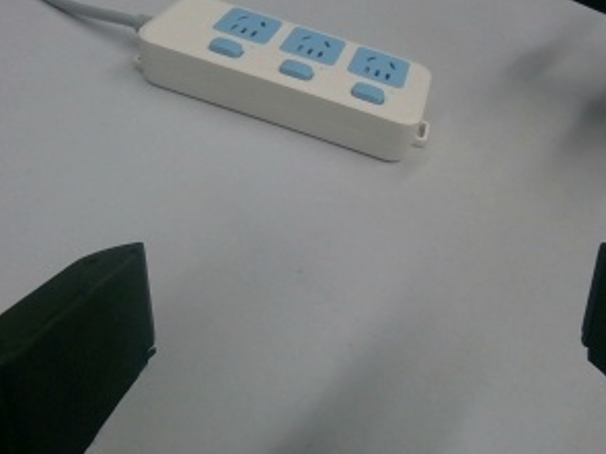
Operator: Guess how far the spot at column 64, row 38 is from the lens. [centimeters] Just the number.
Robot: 28.9
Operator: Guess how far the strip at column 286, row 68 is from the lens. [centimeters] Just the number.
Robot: 24.6
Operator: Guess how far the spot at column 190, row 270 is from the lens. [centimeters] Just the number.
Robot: 19.3
